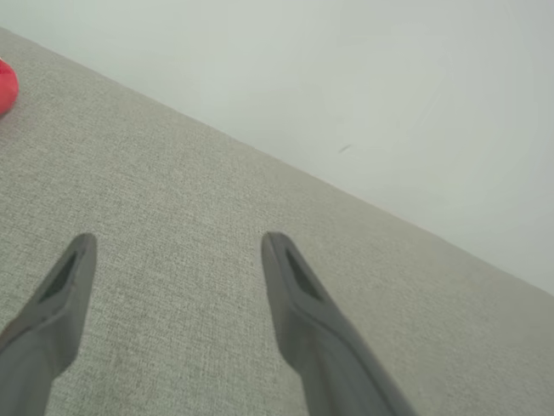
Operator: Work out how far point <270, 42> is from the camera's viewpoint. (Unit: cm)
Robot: 55.6 centimeters
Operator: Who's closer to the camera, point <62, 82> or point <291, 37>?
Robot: point <62, 82>
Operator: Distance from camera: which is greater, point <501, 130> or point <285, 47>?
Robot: point <501, 130>
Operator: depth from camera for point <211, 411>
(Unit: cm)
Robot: 18.4 centimeters
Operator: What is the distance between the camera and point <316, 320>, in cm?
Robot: 8.1 centimeters
